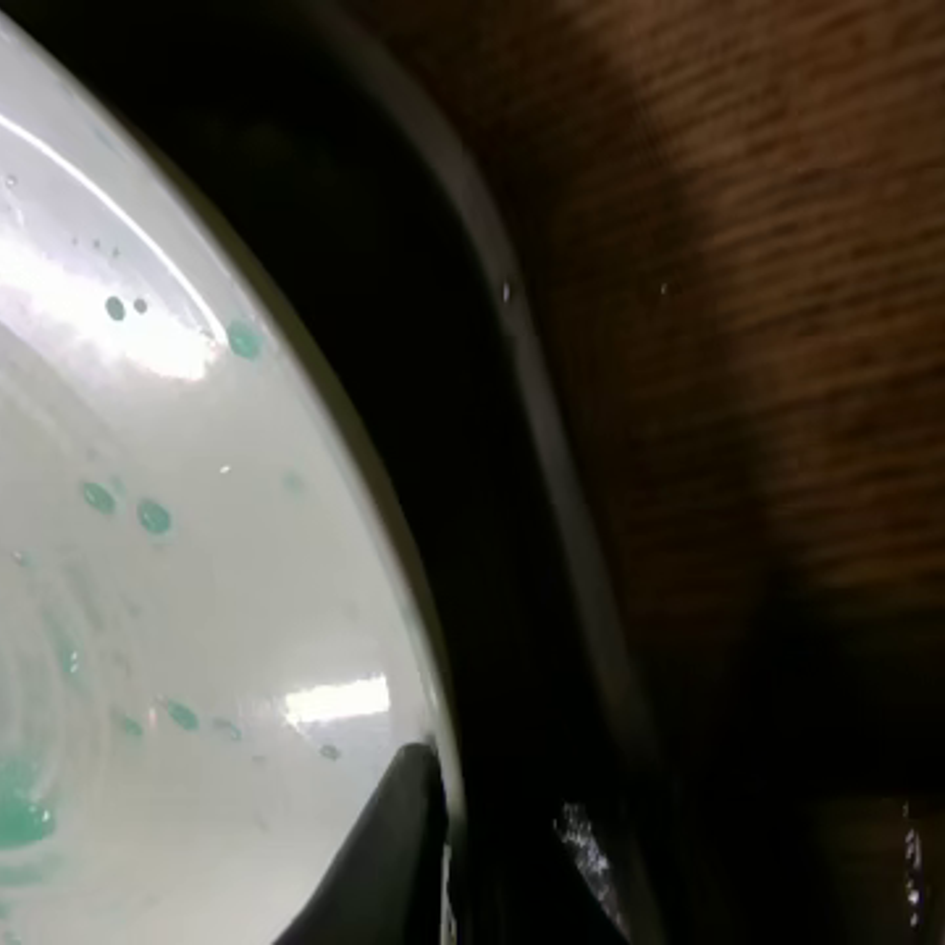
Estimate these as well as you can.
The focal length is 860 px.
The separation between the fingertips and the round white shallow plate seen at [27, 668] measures 6.3 centimeters.
